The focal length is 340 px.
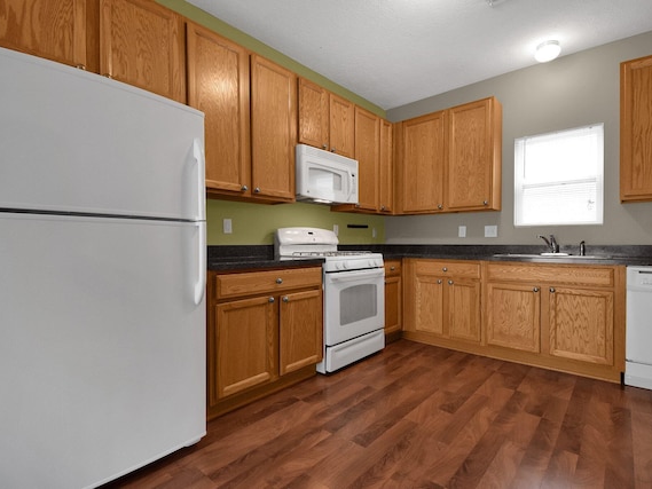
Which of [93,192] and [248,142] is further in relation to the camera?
[248,142]

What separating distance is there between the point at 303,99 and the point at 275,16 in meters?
0.60

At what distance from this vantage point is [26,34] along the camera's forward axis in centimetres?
162

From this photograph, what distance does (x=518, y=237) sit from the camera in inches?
129

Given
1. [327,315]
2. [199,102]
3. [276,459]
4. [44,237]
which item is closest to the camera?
[44,237]

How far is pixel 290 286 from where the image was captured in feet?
7.90

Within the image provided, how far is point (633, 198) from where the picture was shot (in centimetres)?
255

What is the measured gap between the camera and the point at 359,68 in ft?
10.7

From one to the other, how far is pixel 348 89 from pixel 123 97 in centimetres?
283

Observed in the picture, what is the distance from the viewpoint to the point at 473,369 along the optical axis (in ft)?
8.95

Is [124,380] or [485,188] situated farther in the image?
[485,188]

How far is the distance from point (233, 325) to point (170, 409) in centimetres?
57

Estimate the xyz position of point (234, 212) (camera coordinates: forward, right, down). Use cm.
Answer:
(275, -73, -26)

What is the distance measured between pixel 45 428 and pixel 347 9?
2.86m

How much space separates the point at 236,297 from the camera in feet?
6.83

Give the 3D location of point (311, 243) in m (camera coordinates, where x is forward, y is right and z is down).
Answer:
(3.17, -0.14, -0.01)

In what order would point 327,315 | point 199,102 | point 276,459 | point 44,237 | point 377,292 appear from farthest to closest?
point 377,292 > point 327,315 > point 199,102 > point 276,459 > point 44,237

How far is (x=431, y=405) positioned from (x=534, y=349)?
1.23m

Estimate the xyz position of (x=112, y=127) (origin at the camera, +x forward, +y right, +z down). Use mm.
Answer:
(1388, -851, -468)

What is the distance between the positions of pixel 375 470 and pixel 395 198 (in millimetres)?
2945

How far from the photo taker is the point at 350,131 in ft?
11.0

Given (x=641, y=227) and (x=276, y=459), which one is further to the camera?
(x=641, y=227)

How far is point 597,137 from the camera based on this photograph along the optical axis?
114 inches
